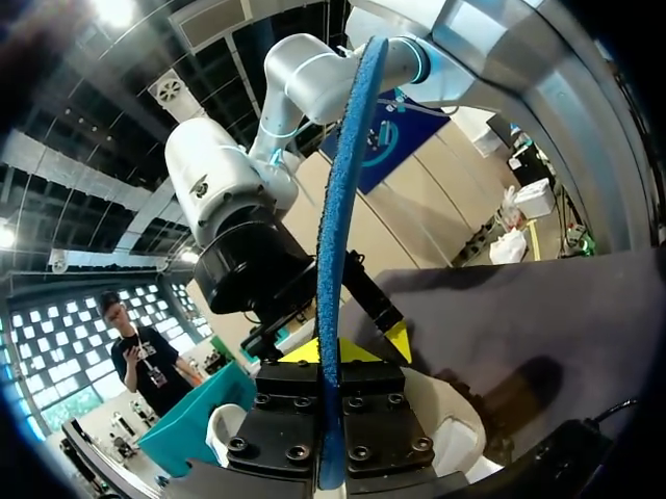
The spot at pixel x=511, y=320 appears at a camera distance of 0.186 metres.
In this photo, of the spot at pixel x=257, y=90 and the spot at pixel x=368, y=335, the one closer to the camera is the spot at pixel x=368, y=335.
The difference in camera distance, the spot at pixel x=379, y=241 minus the spot at pixel x=349, y=358, is 2.012 metres.
Of the spot at pixel x=467, y=371 and the spot at pixel x=248, y=237, the more remote from the camera is the spot at pixel x=467, y=371.
From the spot at pixel x=248, y=237 to the spot at pixel x=257, y=90 it is 5.903 metres.
Between the spot at pixel x=349, y=358 and the spot at pixel x=511, y=320, the distance is 0.229 metres.
